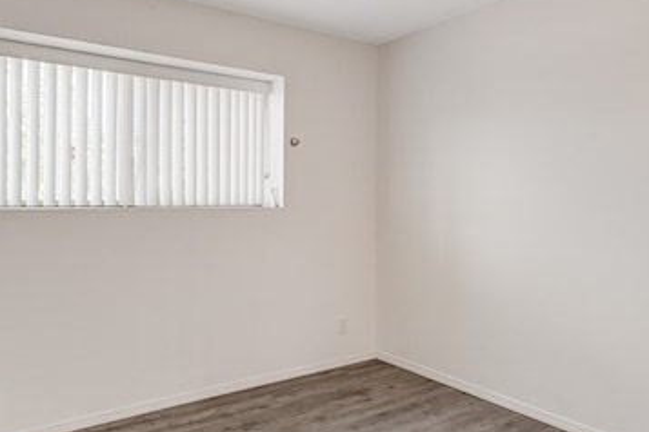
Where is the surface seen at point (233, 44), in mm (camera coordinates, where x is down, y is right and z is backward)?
(-1200, -621, -3620)

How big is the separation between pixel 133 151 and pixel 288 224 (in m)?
1.18

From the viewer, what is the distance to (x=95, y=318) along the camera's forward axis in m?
3.19

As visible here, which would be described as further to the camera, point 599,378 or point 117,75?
point 117,75

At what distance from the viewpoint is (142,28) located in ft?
10.7

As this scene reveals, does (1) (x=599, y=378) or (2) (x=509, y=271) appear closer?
(1) (x=599, y=378)

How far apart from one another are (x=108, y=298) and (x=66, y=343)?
321 millimetres

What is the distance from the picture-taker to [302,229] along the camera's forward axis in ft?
13.1

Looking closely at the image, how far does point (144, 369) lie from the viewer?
3.36 m

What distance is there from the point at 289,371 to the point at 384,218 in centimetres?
141

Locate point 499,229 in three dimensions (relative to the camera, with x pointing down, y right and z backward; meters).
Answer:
(0.09, 1.16, -3.34)

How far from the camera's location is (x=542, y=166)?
9.99 feet

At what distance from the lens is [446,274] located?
3.74 m

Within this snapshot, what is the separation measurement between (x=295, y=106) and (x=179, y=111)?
2.79 feet

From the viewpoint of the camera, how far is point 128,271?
3292mm

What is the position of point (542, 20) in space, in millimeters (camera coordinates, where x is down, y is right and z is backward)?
(-1192, 1333, -3018)

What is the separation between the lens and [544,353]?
3.07 m

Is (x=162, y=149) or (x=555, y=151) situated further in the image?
(x=162, y=149)

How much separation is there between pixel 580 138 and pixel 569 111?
18 cm

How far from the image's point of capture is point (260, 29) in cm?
374

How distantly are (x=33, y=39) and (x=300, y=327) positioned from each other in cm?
255
